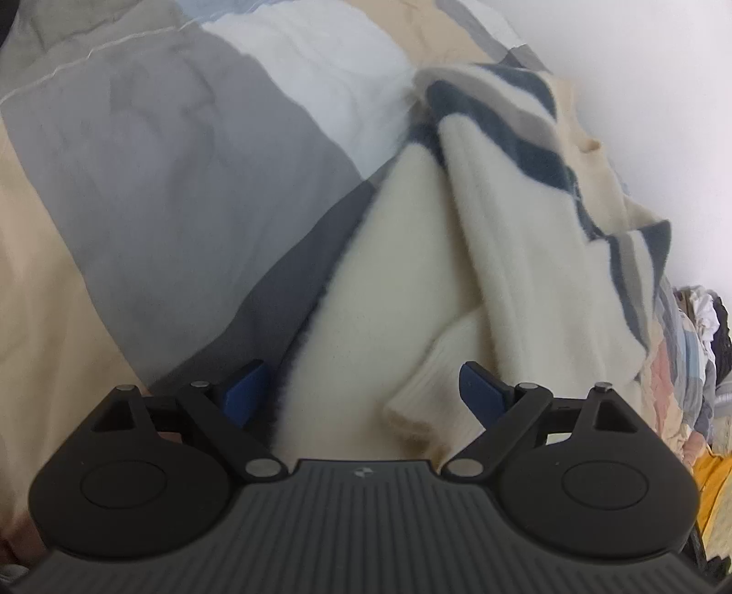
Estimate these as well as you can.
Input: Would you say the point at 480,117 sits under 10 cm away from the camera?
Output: Nope.
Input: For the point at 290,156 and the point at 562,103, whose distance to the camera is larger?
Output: point at 562,103
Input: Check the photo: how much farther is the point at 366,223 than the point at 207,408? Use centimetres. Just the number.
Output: 10.1
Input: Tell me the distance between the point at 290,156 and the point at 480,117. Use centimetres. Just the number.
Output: 14.1
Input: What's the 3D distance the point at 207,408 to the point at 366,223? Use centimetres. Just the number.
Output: 12.9
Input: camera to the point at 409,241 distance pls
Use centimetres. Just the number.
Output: 18.5
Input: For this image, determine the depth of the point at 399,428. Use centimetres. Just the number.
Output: 15.8
